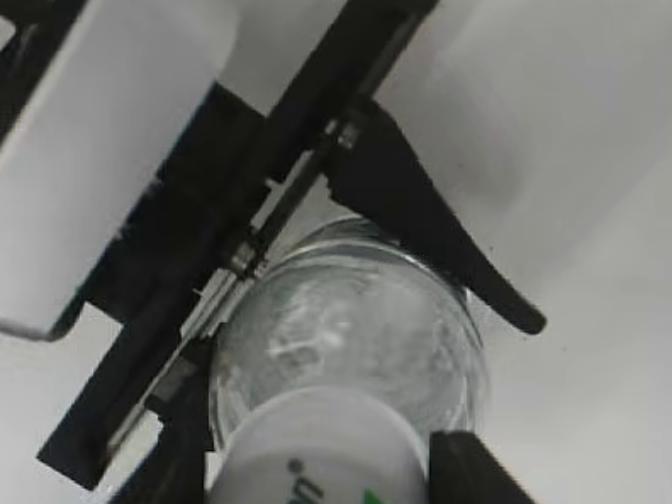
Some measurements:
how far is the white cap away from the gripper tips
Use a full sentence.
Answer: The white cap sits 24 mm from the gripper's fingertips.
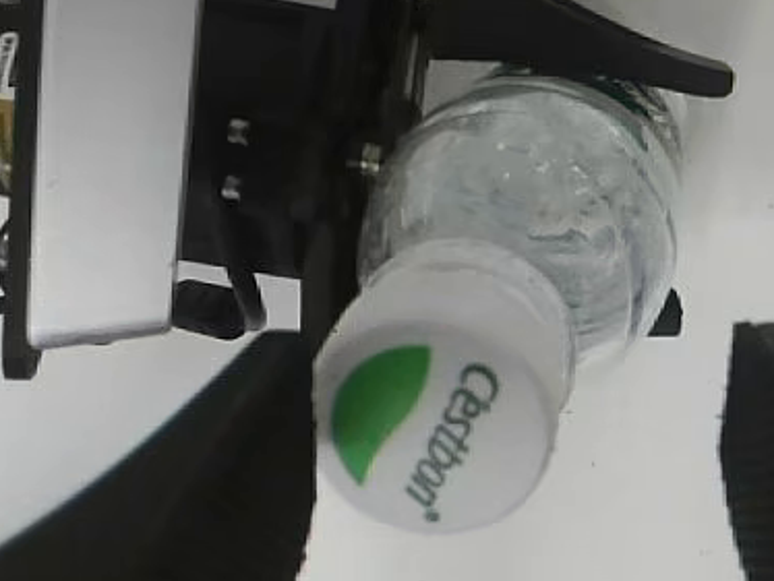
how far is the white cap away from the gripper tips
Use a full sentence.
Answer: The white cap sits 13 mm from the gripper's fingertips.
